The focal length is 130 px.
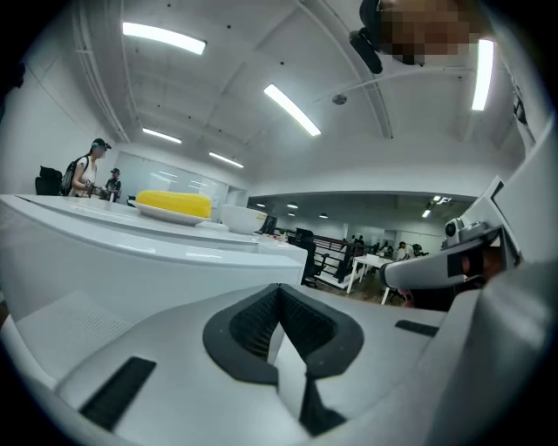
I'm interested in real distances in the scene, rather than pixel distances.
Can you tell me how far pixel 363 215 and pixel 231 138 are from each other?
5.522m

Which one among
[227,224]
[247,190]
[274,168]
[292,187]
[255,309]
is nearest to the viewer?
[255,309]

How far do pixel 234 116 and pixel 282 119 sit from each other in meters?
1.345

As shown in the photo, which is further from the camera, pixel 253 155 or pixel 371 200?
pixel 253 155

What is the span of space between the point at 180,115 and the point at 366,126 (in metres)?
5.164

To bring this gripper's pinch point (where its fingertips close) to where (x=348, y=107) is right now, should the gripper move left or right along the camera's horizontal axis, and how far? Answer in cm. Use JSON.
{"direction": "right", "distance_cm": 137.2}

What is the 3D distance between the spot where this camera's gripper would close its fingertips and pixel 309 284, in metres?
2.712

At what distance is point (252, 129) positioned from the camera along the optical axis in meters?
3.461

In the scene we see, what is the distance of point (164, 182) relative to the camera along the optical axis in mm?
3619

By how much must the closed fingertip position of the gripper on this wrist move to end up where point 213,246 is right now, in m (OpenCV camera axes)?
(-0.087, -0.023, 0.038)

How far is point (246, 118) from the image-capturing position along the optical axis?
9.957 feet

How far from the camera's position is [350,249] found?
2580 mm

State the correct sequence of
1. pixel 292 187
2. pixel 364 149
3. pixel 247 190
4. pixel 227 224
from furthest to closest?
pixel 247 190 → pixel 292 187 → pixel 364 149 → pixel 227 224

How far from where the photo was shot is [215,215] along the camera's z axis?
5029 mm

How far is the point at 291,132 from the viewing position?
3295mm

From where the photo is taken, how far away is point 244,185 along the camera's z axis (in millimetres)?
5722

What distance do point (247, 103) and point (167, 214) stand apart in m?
3.678

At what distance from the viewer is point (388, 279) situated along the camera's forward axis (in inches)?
3.94

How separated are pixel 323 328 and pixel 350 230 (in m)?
5.695

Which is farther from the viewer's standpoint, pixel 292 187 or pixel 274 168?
pixel 274 168

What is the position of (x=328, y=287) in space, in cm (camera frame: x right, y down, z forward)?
(103.3, 138.9, 247.4)

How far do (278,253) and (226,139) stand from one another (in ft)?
16.740

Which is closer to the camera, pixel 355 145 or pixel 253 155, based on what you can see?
pixel 355 145

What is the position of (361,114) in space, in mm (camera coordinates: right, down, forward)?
(1672, -2162, 1960)

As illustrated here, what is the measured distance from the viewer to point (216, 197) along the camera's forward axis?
195.77 inches

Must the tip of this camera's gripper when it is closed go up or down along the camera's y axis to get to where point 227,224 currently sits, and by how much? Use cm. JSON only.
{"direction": "up", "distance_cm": 4.8}

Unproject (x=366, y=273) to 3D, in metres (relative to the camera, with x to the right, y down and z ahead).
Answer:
(2.883, 1.702, 3.685)
